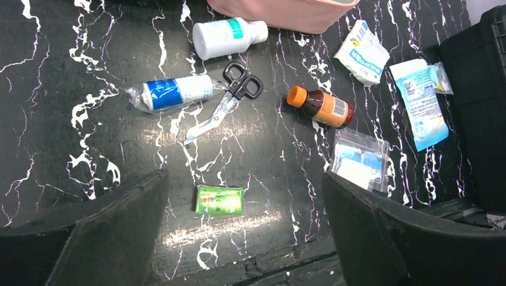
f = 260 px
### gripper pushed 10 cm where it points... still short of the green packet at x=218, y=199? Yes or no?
no

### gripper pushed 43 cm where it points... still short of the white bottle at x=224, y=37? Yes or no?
no

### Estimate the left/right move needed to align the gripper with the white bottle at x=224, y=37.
2.8 cm left

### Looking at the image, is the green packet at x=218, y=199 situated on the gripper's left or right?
left

